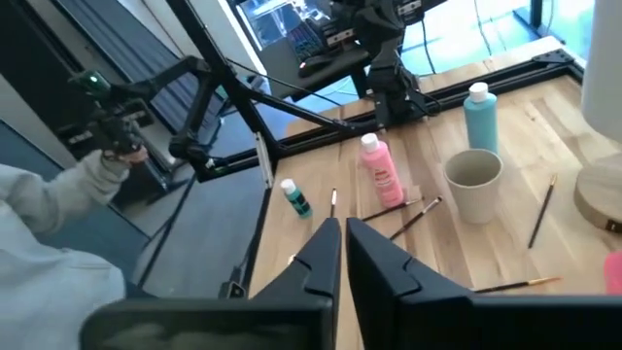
How much distance separates the camera from the spot at <147, 254>? 2.25 meters
please estimate depth for the spot at <238, 237> 1.98 meters
how far between the spot at <216, 219> and the spot at <239, 240> 0.36 meters
Please tell me the depth of the spot at <374, 87> as seen from the camera. 0.75 meters
Distance from camera to the spot at <39, 164>: does it exceed 4 meters? (Y/N) N
